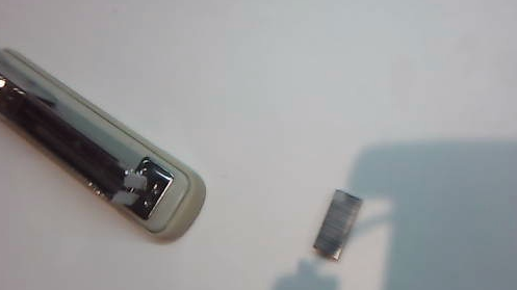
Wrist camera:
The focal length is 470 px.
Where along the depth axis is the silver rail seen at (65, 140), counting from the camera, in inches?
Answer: Roughly 9.0 inches
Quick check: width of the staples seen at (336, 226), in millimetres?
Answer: Roughly 14 millimetres
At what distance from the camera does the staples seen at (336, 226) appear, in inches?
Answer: Roughly 8.5 inches
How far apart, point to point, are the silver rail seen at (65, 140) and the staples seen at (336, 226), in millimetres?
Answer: Roughly 136 millimetres
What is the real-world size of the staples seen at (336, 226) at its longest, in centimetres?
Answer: Roughly 3.2 centimetres
